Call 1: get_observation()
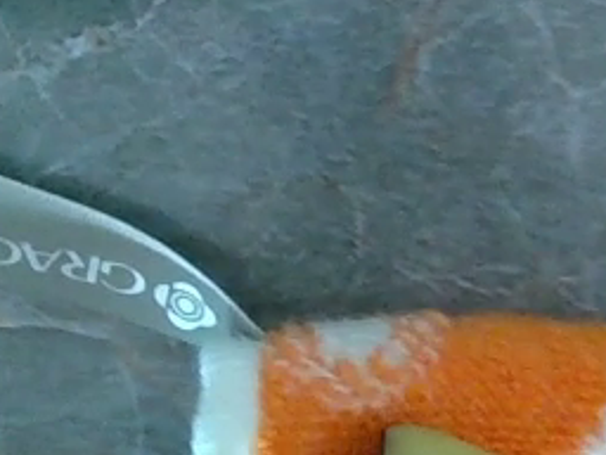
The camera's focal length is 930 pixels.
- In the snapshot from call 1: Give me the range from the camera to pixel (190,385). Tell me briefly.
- About 11.4 centimetres.
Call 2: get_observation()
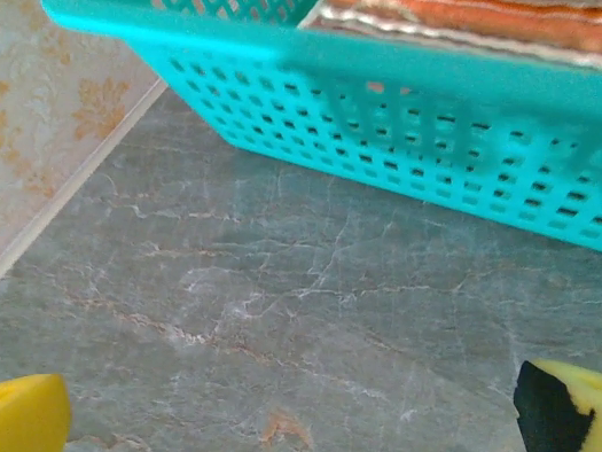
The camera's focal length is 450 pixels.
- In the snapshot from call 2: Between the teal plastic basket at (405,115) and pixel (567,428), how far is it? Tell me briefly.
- That's roughly 9.5 centimetres.
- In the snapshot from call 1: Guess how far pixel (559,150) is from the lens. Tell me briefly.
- Roughly 10.7 centimetres from the viewpoint.
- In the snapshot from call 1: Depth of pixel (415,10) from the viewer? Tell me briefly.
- Close to 10.5 centimetres.
